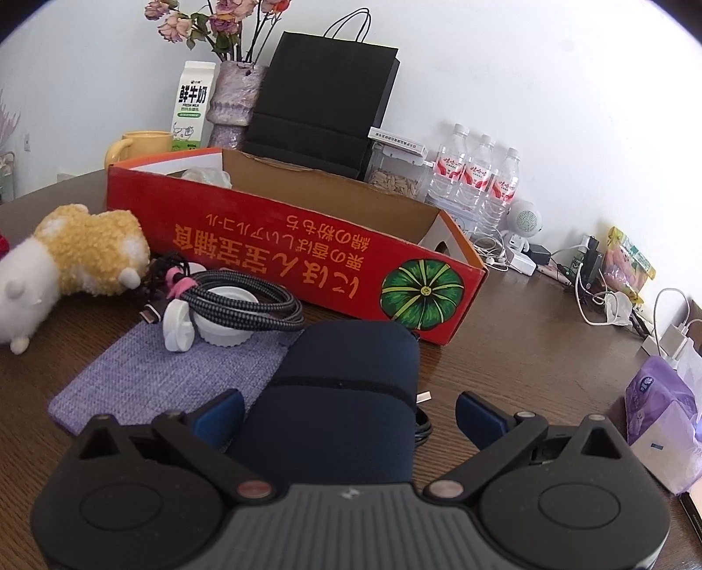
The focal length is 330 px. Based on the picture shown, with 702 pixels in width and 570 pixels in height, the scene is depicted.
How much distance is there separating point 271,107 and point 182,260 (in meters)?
0.526

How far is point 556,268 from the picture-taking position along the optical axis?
26.00 inches

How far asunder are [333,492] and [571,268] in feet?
2.663

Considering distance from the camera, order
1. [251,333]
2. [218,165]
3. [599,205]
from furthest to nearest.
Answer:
1. [599,205]
2. [218,165]
3. [251,333]

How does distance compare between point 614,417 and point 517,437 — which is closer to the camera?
point 517,437

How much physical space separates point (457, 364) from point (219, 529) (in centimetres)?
23.0

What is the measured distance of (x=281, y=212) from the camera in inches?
8.27

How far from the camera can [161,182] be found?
203 mm

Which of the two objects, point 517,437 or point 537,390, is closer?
point 517,437

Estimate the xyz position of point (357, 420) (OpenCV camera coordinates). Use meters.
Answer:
(0.002, 0.037, 0.113)

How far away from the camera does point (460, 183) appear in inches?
24.07

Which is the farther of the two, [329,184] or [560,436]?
[329,184]

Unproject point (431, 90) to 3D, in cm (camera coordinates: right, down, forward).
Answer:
(17.3, -48.9, 56.4)

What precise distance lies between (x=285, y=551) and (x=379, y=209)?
0.421 meters

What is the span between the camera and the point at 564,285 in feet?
2.066

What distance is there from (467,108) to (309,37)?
36.5 cm

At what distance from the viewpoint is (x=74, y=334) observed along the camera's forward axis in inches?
5.85

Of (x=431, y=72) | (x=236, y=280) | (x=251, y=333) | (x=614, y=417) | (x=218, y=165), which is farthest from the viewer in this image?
(x=431, y=72)

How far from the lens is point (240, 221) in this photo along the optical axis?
216 mm

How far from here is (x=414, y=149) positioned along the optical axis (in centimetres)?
49.4

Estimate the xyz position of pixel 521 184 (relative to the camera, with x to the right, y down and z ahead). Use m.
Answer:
(0.383, -0.300, 0.625)

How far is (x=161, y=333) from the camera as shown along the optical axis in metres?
0.171

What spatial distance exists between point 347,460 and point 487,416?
0.050m
